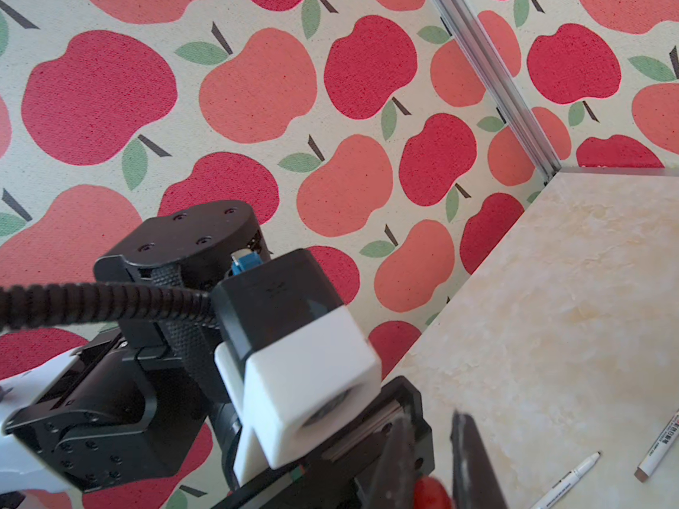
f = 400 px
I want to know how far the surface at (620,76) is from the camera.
50.5 centimetres
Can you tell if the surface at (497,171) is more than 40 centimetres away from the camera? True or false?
true
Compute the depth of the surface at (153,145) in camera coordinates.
63.9 centimetres
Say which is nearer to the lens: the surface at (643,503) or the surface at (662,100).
the surface at (643,503)
